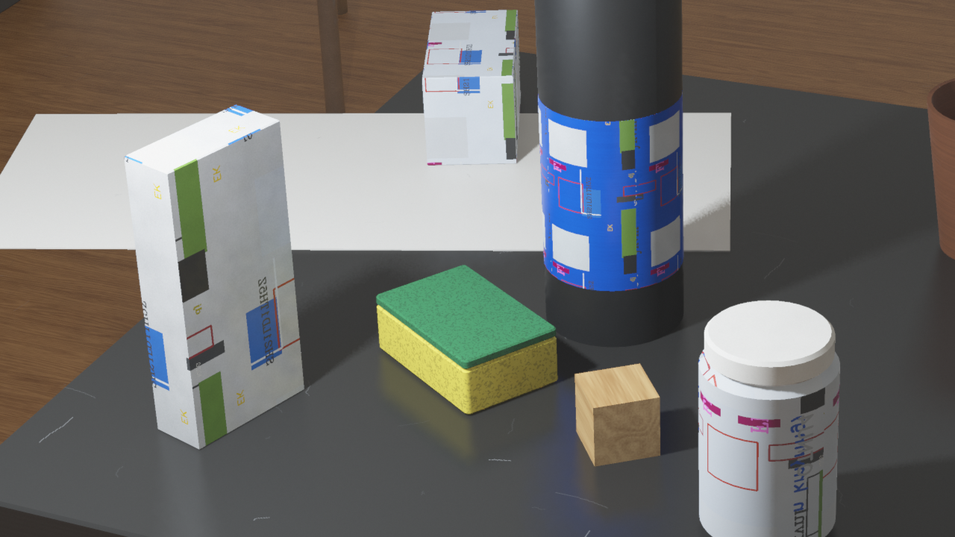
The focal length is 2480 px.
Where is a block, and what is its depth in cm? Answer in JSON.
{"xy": [618, 415], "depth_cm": 141.2}
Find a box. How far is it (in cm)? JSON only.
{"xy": [215, 274], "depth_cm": 142.5}
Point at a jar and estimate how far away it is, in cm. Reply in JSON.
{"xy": [768, 422], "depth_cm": 129.2}
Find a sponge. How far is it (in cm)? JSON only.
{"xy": [467, 338], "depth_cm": 148.3}
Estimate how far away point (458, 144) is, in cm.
177.0
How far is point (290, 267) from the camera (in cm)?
147.2
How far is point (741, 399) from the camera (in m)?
1.290
